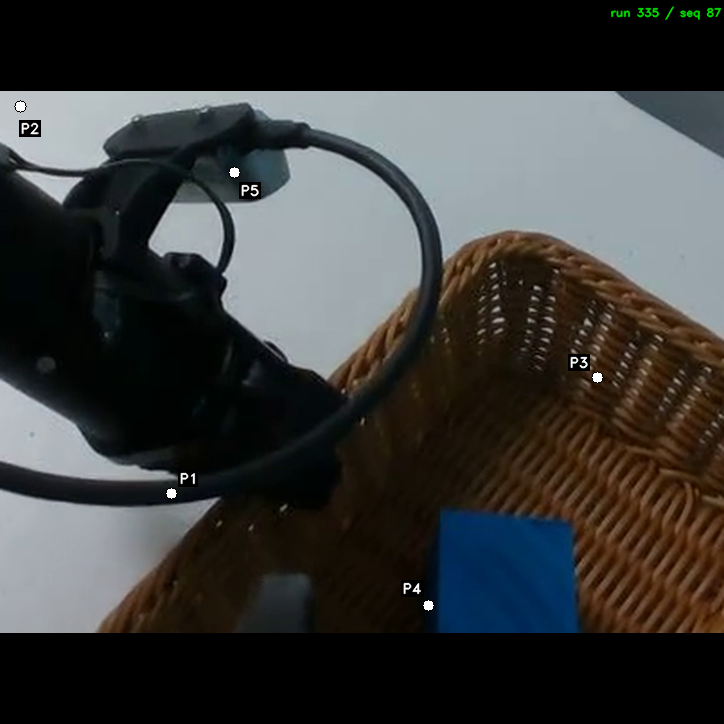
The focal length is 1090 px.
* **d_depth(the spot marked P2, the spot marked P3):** 3.5 in
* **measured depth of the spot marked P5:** 14.5 in
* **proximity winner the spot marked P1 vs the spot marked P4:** the spot marked P1
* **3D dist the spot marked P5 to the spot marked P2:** 10.2 in
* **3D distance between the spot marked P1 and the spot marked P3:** 8.9 in
